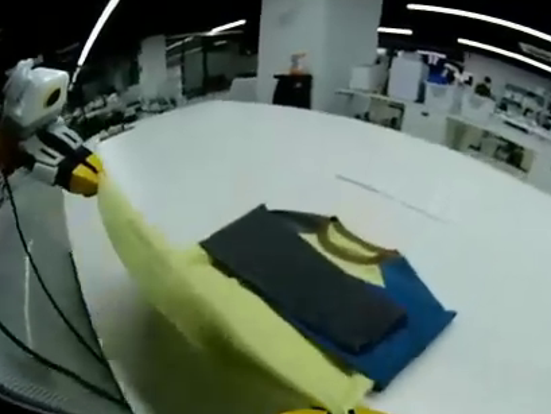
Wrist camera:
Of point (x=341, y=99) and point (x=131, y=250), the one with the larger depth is point (x=341, y=99).
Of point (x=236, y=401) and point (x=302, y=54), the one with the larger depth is point (x=302, y=54).
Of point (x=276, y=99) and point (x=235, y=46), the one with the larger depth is point (x=235, y=46).
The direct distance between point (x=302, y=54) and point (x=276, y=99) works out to 0.57 m.
